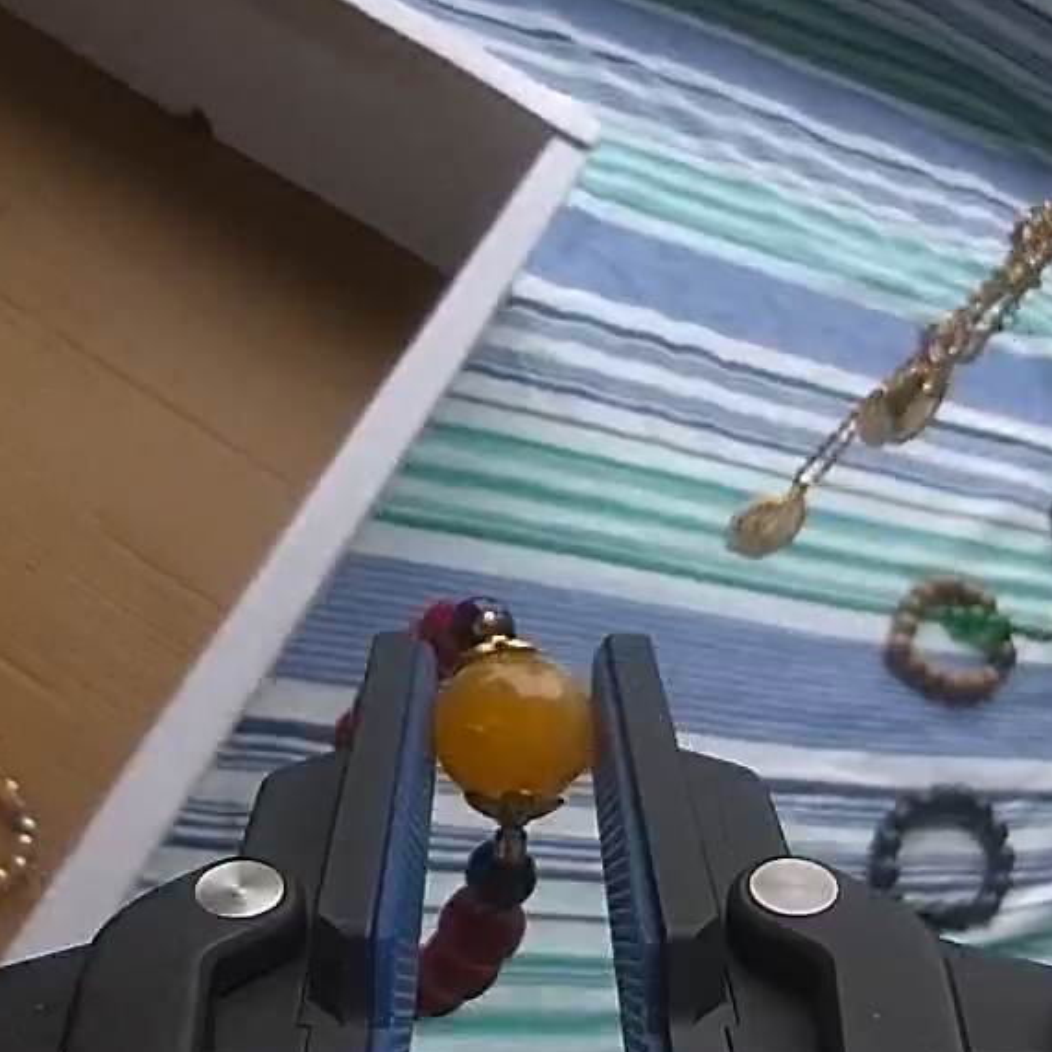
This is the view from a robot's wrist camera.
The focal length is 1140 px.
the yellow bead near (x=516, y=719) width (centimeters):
1.7
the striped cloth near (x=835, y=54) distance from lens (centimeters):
73.4
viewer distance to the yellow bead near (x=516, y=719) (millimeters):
112
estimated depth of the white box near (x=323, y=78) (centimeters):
44.3
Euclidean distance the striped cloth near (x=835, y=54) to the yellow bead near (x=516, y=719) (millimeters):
710
